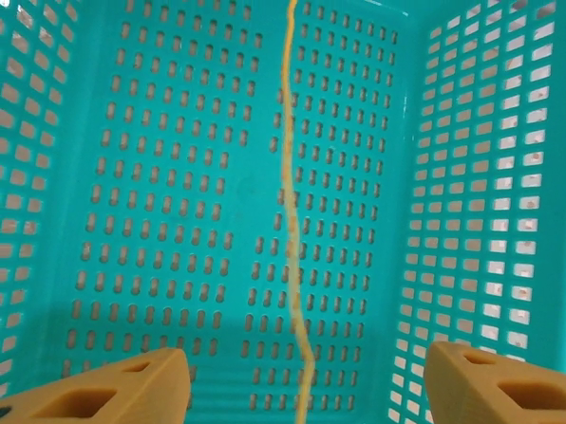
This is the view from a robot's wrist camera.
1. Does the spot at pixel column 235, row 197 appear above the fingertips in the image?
Yes.
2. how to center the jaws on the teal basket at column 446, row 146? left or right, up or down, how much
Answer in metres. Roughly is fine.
Needs 0.09 meters to the right and 0.02 meters up to point at the teal basket.
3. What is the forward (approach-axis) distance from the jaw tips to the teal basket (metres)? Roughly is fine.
That'd be 0.15 meters.
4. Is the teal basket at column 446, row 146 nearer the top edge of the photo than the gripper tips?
Yes.
